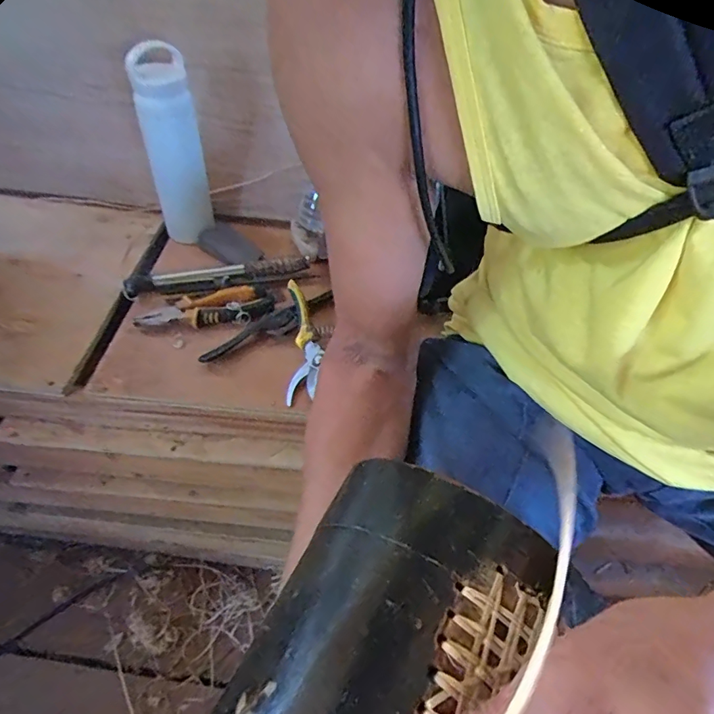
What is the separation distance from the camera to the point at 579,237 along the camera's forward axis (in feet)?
0.818

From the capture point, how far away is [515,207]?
0.238 meters

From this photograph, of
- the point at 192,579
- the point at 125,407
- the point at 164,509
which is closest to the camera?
the point at 125,407

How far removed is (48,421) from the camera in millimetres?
528

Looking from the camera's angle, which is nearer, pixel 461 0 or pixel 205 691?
pixel 461 0

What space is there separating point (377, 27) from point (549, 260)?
192mm

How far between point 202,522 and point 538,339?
0.455 meters

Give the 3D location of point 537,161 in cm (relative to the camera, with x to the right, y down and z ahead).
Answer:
(7.9, -8.5, 20.6)

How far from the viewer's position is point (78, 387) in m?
0.509

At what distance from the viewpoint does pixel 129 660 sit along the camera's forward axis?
1.957 ft

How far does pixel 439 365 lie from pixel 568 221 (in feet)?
0.721

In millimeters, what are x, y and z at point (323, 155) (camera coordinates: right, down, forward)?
(-19, -110, 258)

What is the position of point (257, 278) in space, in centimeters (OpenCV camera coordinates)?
(-12.7, -10.0, 60.2)

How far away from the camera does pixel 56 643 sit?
604 mm

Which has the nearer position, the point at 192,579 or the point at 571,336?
the point at 571,336

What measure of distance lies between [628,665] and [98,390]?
513 mm

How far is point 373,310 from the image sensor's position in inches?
13.58

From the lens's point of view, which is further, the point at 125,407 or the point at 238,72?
the point at 238,72

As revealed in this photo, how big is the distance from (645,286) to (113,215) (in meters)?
0.690

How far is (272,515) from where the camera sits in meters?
0.576

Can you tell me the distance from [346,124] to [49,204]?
0.640 m

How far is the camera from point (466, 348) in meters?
0.430

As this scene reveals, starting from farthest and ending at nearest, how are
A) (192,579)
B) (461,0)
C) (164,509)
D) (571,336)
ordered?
(192,579), (164,509), (571,336), (461,0)
